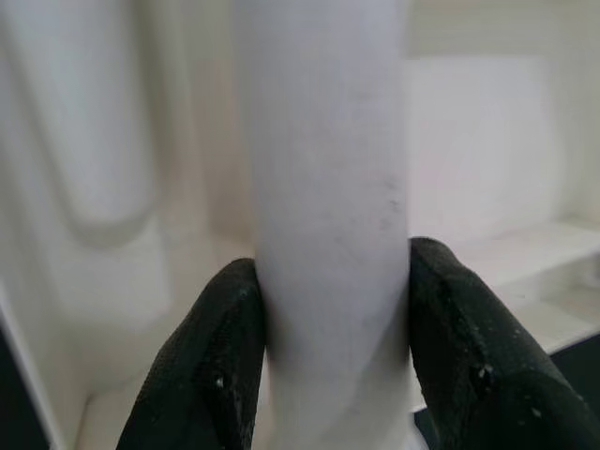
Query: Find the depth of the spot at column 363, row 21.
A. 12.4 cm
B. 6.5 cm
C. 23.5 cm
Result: B
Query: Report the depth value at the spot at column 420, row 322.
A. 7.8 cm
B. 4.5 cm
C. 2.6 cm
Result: A
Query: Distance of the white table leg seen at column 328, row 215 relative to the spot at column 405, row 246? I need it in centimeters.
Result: 1.8 cm
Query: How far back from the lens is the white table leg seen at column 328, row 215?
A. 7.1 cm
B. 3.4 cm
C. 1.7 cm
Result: A
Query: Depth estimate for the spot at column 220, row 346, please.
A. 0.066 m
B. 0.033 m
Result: A
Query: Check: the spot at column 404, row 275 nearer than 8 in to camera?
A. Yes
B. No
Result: A
